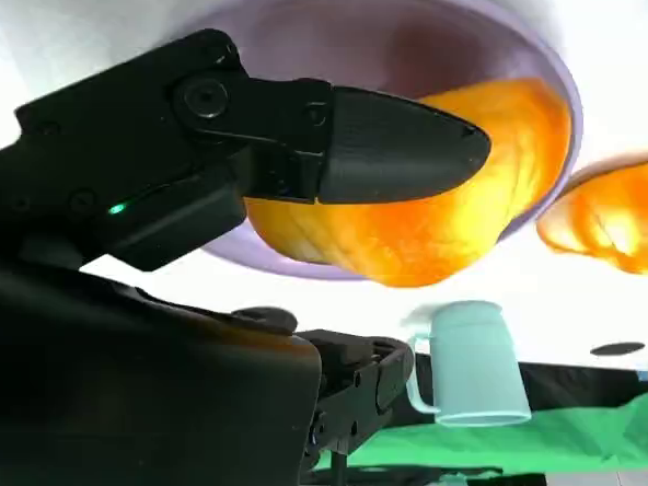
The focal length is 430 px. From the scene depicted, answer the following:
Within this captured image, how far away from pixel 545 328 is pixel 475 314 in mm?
124

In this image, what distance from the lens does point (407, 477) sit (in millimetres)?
1167

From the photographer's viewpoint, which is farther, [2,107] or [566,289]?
[566,289]

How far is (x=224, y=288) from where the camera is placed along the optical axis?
1.193ft

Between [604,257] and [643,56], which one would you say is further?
[604,257]

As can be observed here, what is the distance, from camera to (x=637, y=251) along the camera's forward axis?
211 mm

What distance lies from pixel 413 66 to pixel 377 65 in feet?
0.046

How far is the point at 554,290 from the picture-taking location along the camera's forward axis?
360 mm

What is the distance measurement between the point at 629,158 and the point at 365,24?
0.155m

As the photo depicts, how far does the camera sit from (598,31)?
0.154m

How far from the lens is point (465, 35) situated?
0.150 m

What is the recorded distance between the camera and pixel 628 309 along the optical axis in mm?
397

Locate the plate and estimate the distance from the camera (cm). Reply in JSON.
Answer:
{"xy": [339, 31], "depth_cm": 15.7}

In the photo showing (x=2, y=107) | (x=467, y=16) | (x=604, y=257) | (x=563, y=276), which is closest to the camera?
(x=467, y=16)

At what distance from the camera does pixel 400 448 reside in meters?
0.735

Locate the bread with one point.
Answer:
(459, 217)

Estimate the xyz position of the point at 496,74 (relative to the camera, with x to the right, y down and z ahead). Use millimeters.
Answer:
(65, -63, 160)

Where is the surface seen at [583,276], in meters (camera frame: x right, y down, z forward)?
(0.206, 0.027, 0.336)

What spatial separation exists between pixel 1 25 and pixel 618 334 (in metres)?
0.564
